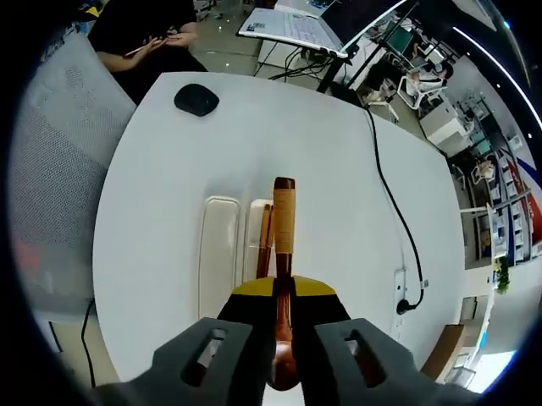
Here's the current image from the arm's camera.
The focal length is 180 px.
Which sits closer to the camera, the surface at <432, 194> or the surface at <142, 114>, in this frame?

the surface at <142, 114>

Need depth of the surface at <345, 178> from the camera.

approx. 335 mm

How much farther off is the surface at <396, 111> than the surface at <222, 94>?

approx. 1784 mm

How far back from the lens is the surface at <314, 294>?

approx. 80 mm

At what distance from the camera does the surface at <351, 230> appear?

approx. 302 mm

